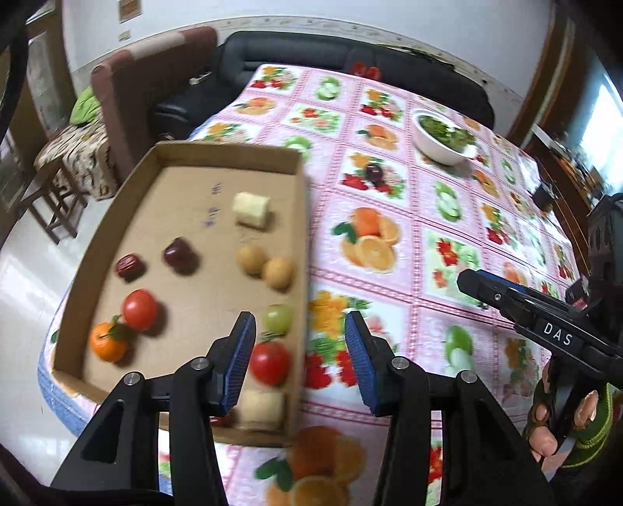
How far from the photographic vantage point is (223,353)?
0.274 ft

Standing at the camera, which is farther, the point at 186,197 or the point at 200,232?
the point at 186,197

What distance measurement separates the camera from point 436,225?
11.23 inches

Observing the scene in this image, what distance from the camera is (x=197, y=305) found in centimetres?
19.2

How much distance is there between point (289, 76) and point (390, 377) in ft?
1.890

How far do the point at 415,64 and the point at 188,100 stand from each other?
131.9cm

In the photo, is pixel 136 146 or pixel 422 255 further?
pixel 136 146

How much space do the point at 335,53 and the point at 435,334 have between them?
149.7 cm

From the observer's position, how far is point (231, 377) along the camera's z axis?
7.5 centimetres

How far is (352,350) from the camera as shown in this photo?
4.07 inches

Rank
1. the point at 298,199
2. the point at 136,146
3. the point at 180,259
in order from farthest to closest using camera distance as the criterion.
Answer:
the point at 136,146, the point at 298,199, the point at 180,259

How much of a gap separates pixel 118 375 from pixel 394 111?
61.9 cm

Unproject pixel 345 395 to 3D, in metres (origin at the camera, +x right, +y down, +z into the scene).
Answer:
(0.037, 0.113, 0.169)

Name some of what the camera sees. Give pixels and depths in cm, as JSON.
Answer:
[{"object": "dark sofa", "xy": [296, 53], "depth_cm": 105.1}, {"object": "fruits", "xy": [140, 310], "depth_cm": 15.5}, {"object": "fruit-print tablecloth", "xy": [448, 241], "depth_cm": 27.2}, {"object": "cardboard tray", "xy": [97, 253], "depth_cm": 17.9}]

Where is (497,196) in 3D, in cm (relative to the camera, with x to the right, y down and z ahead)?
(39.7, -11.8, 35.0)

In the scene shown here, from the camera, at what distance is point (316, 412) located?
16.0 centimetres

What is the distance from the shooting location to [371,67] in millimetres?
981

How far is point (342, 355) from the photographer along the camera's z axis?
18.8 centimetres
